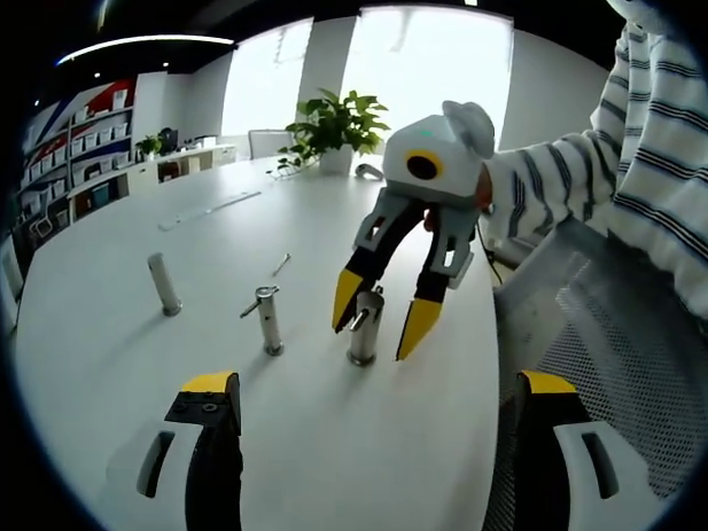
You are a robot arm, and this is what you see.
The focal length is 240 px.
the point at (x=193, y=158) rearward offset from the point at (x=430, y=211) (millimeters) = 2504
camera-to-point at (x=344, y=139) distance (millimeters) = 781
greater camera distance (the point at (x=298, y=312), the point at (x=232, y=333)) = point at (x=298, y=312)
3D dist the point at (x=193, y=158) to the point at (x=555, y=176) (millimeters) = 3867
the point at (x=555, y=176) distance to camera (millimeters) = 190
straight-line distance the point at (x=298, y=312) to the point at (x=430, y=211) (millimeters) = 161
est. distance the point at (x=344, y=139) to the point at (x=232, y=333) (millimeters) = 773
